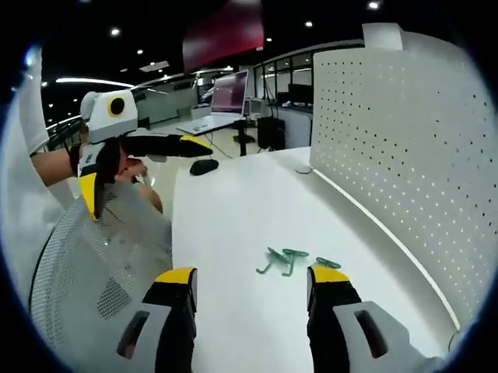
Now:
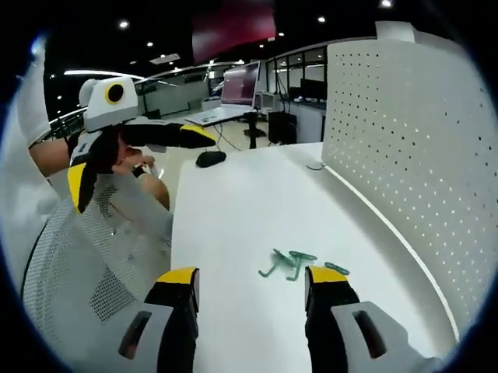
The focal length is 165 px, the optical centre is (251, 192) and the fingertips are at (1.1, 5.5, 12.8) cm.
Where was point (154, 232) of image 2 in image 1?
[153, 240]
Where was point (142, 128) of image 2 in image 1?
[143, 139]
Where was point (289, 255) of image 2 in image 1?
[283, 253]
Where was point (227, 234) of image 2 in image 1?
[223, 237]
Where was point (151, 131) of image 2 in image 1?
[152, 142]
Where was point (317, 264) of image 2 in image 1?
[309, 260]
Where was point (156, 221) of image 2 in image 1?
[155, 228]
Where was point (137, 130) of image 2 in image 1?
[138, 141]
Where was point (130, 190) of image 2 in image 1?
[130, 199]
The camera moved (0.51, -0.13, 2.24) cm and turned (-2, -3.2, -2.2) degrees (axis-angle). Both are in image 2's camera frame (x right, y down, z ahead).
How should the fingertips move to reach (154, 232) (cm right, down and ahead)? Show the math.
Same point in image 1: (153, 240)
Lens distortion: too large to triangulate
Depth by eye ≈ 25.3 cm
Right of the camera ≈ -17.5 cm
Down from the camera ≈ 7.3 cm
From the fingertips = (right, down, depth) - fingertips = (-17.5, 7.3, 25.3) - (1.1, 5.5, 12.8) = (-18.6, 1.8, 12.5) cm
Between the fingers? no
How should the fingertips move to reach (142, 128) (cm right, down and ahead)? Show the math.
Same point in image 1: (143, 139)
Lens distortion: too large to triangulate
Depth by eye ≈ 17.0 cm
Right of the camera ≈ -14.5 cm
Down from the camera ≈ -8.4 cm
From the fingertips = (right, down, depth) - fingertips = (-14.5, -8.4, 17.0) - (1.1, 5.5, 12.8) = (-15.6, -13.9, 4.2) cm
Between the fingers? no
